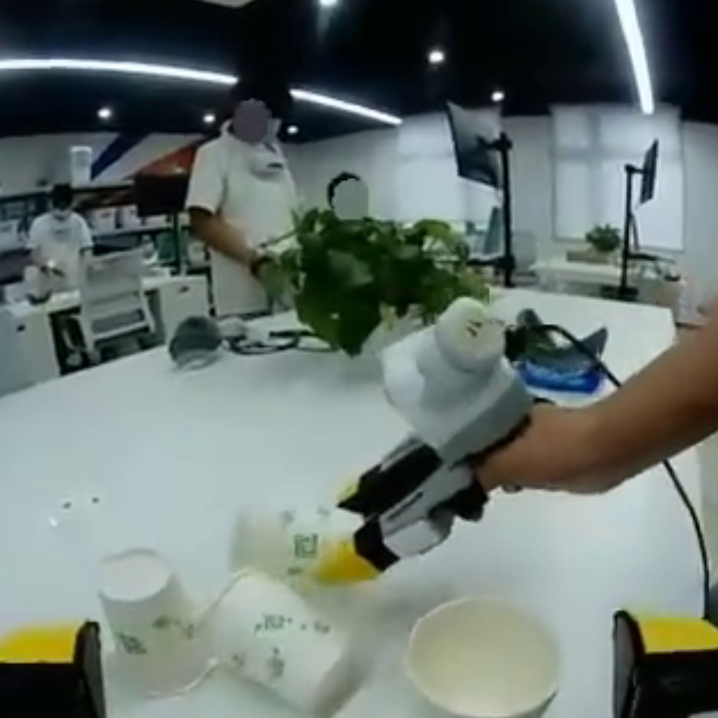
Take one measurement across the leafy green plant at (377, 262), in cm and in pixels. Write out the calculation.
Real size ~ 33.6 cm
Endpoints: (288, 301), (456, 229)
Size in pixels = sqrt((456 - 288)**2 + (301 - 229)**2) = 183 px
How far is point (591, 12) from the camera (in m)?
2.635
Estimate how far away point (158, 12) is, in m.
2.549
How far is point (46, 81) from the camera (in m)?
3.229
